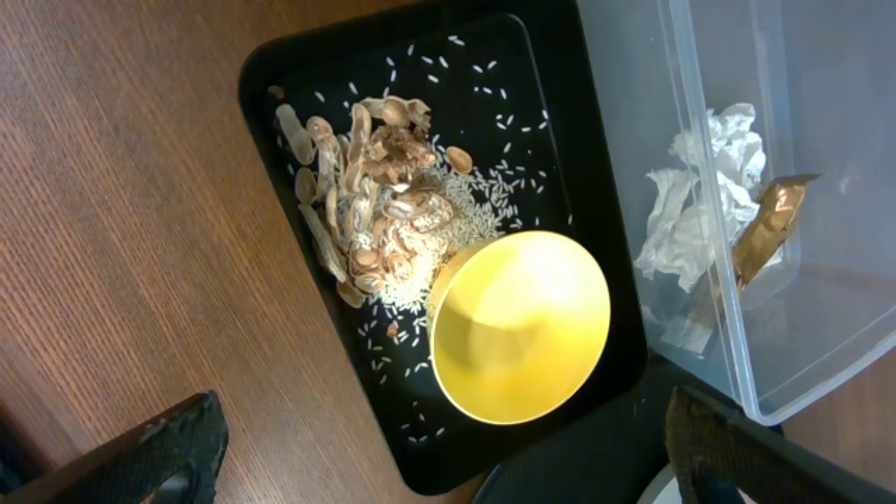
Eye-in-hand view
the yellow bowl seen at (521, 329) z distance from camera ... 31.2 centimetres
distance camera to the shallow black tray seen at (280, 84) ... 24.1 centimetres
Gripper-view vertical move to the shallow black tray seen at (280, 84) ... up
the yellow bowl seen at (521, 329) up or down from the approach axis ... down
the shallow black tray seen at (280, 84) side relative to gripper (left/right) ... left
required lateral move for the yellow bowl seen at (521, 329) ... right
